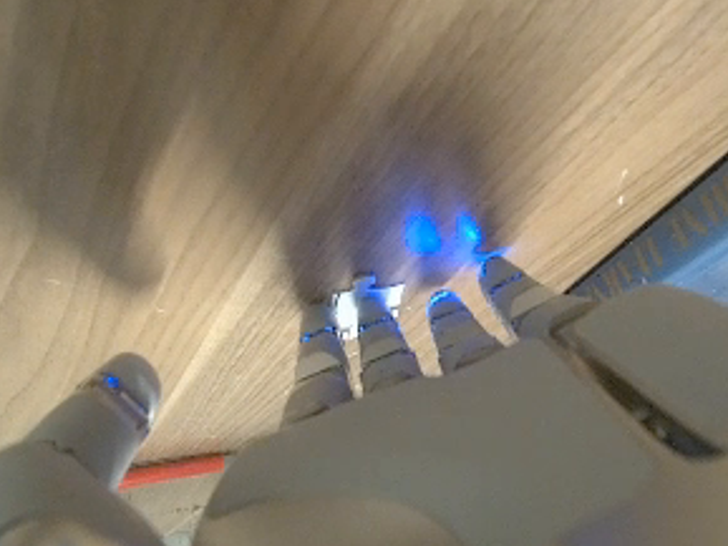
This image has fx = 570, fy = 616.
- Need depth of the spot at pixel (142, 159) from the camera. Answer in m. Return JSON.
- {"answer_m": 0.122}
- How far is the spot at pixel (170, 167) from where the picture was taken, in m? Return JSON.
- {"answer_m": 0.126}
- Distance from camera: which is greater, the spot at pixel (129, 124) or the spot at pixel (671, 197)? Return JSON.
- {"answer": "spot at pixel (671, 197)"}
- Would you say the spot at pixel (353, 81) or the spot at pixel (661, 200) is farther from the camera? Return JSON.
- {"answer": "spot at pixel (661, 200)"}
